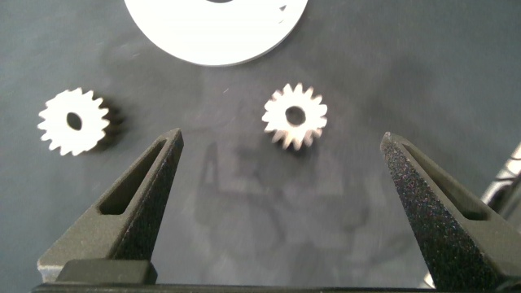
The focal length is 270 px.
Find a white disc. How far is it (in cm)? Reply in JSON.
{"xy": [214, 33], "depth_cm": 19.1}
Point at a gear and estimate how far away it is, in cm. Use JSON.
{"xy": [295, 129], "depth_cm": 17.9}
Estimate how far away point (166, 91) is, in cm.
19.8
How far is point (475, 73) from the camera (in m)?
0.203
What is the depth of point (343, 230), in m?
0.202
